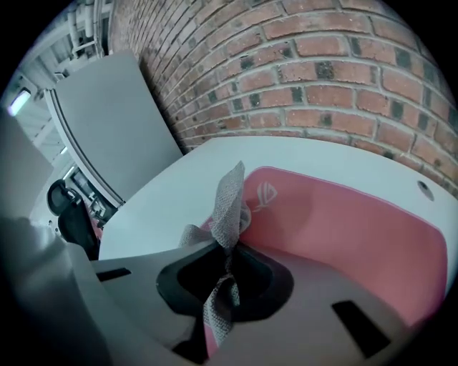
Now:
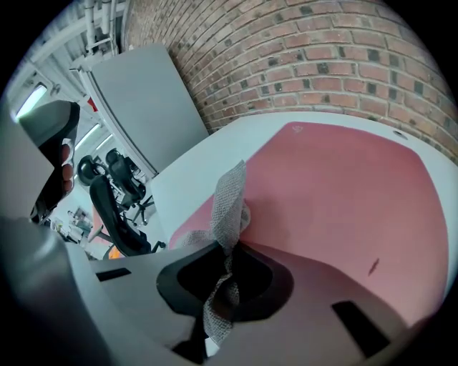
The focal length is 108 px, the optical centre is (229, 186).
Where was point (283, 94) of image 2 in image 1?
[261, 110]
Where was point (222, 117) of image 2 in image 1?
[194, 136]
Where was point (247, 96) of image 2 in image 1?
[217, 112]
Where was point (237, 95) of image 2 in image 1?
[206, 111]
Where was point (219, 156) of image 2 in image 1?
[149, 227]
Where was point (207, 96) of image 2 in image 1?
[177, 110]
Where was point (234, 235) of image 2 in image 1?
on the gripper
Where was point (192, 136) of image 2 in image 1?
[161, 157]
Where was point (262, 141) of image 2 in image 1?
[201, 217]
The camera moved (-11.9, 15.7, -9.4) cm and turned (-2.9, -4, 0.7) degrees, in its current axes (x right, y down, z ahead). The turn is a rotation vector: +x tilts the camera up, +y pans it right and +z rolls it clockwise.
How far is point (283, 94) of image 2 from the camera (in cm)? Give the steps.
Same point in image 1: (261, 110)
Lens distortion: too large to triangulate
Depth by eye ≈ 35.2 cm
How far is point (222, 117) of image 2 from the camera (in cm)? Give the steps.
Same point in image 1: (194, 136)
Lens distortion: too large to triangulate
Depth by eye ≈ 68.0 cm
